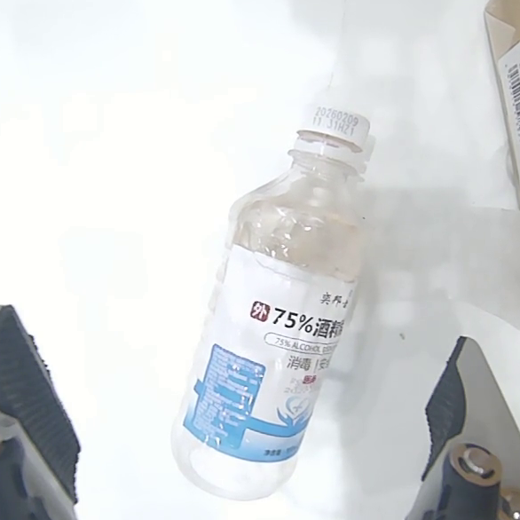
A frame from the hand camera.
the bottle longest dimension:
17.4 centimeters
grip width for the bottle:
6.0 centimeters
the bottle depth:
17.7 centimeters
